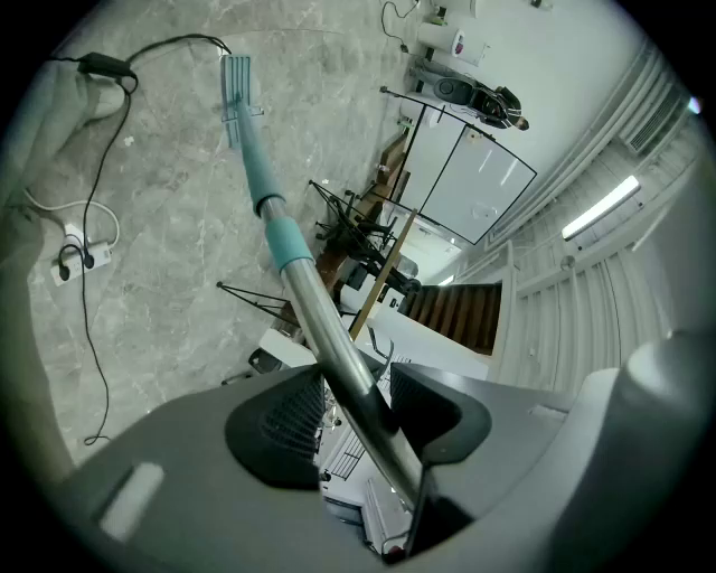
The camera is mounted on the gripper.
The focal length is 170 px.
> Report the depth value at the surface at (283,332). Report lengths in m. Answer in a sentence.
The estimated depth of the surface at (283,332) from the camera is 1.64 m.
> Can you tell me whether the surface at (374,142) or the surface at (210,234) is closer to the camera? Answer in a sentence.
The surface at (374,142) and the surface at (210,234) differ in depth, and the closer of them is the surface at (210,234).
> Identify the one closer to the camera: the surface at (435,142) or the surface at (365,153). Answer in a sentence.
When the surface at (435,142) and the surface at (365,153) are compared by distance to the camera, the closer is the surface at (365,153).
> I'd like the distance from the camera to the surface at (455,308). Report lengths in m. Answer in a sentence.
From the viewpoint of this photo, the surface at (455,308) is 3.15 m away.
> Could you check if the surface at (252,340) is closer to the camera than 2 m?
yes
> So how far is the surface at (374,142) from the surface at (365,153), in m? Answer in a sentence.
The actual distance between the surface at (374,142) and the surface at (365,153) is close to 0.22 m.
